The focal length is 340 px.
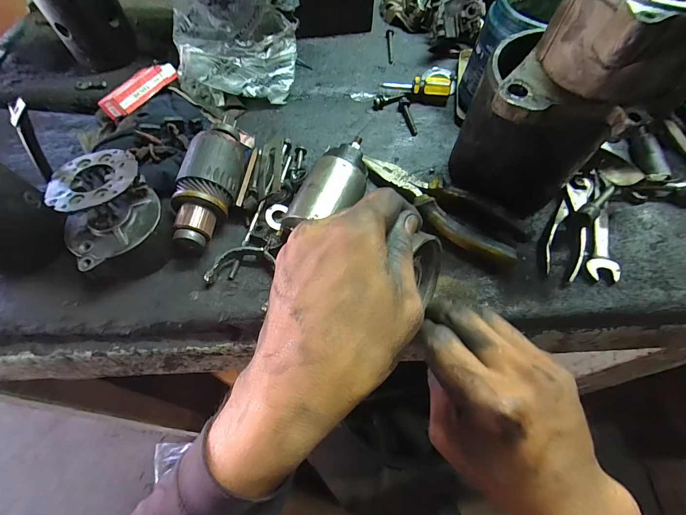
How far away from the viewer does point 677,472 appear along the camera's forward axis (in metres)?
0.938

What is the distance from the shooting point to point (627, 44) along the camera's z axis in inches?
7.03

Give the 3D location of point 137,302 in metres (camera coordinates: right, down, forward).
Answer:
(-0.176, 0.039, 0.288)

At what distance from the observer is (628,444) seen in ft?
3.467

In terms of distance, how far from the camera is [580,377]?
486mm

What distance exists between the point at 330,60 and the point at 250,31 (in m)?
0.102

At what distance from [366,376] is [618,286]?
265mm

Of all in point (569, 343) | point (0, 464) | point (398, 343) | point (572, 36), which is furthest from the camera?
point (0, 464)

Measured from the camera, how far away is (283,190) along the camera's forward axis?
33.7 cm

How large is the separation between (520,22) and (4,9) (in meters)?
0.834

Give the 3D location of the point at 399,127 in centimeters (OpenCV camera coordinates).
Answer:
(6.5, -14.8, 38.4)

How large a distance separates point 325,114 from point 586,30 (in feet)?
0.852

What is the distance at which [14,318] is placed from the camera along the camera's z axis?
0.927 ft

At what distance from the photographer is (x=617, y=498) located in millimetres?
177

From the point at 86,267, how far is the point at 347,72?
35.7 centimetres

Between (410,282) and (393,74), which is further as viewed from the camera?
(393,74)

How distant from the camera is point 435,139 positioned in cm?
37.7

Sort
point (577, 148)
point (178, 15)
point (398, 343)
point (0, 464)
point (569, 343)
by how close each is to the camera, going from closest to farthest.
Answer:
point (398, 343), point (577, 148), point (569, 343), point (178, 15), point (0, 464)

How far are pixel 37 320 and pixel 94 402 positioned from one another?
234 millimetres

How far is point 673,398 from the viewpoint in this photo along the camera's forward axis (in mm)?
952

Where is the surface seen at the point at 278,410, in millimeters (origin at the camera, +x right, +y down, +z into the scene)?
(-27, 65, 143)

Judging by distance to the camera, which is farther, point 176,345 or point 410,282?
point 176,345

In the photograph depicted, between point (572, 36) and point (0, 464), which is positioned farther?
point (0, 464)
